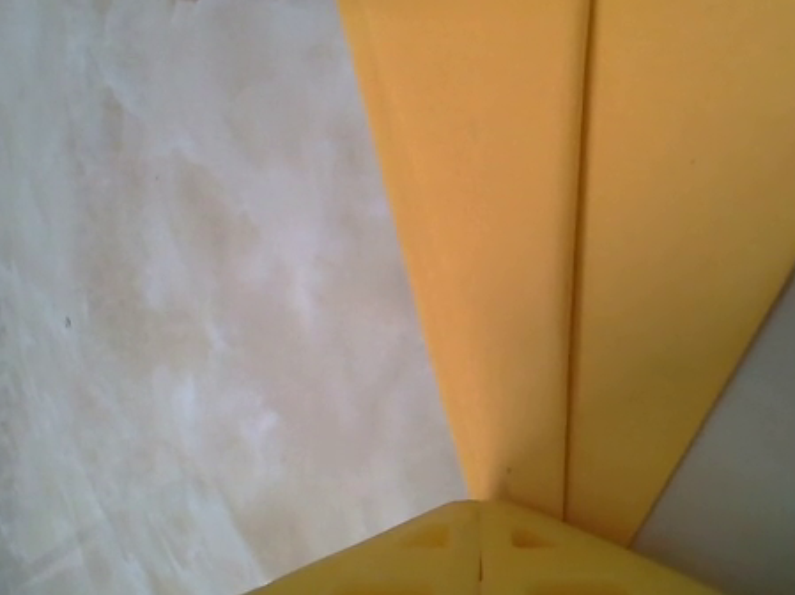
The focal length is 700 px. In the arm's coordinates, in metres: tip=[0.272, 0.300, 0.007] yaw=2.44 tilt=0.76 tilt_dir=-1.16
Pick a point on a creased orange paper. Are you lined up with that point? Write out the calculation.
Creased orange paper: pixel (659, 110)
Spot straight below the gripper: (492, 536)
Gap right in the picture ≈ 0.025 m
Gap up in the picture ≈ 0.054 m
Picture right, in the arm's axes = (cos(yaw), sin(yaw)) = (cos(2.44), sin(2.44)) = (-0.764, 0.645)
Picture up, in the arm's axes = (-sin(yaw), cos(yaw)) = (-0.645, -0.764)
Move = gap right · picture right + gap up · picture up = 0.025 · (-0.764, 0.645) + 0.054 · (-0.645, -0.764) = (-0.054, -0.025) m
Target = tip + move = (0.272, 0.300) + (-0.054, -0.025) = (0.218, 0.275) m
Length of the move = √((-0.054)² + (-0.025)²) = 0.060 m
Lined up (within 0.02 m)? 0.060 ≥ 0.02, so no
